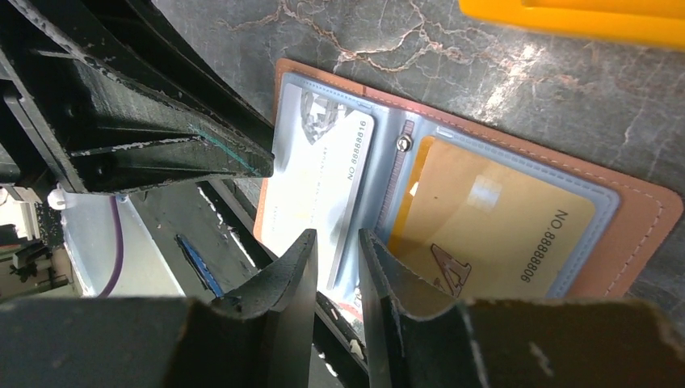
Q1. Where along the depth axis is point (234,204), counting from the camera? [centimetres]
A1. around 23.9 cm

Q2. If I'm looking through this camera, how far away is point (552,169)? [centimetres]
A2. around 10.2 cm

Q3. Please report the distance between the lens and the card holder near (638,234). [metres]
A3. around 0.092 m

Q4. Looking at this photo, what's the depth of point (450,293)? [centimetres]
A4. around 13.0 cm

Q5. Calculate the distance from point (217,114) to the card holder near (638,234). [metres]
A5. around 0.149 m

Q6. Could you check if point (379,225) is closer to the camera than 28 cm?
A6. yes

